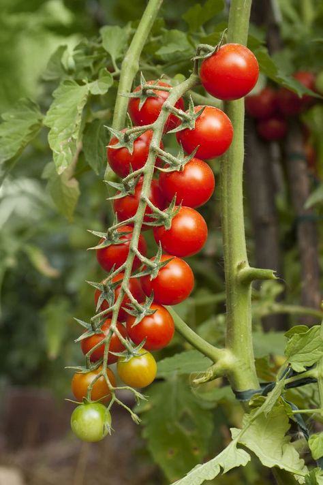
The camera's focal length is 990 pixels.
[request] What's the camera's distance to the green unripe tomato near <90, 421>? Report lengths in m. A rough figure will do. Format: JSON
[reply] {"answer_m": 0.47}
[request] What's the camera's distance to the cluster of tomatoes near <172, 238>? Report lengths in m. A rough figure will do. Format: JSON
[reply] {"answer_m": 0.48}
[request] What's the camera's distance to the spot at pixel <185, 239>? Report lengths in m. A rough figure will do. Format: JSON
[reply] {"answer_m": 0.49}
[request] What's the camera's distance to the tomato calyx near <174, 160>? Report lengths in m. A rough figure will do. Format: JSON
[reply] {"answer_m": 0.48}
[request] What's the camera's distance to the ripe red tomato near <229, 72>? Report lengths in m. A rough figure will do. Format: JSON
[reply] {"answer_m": 0.50}
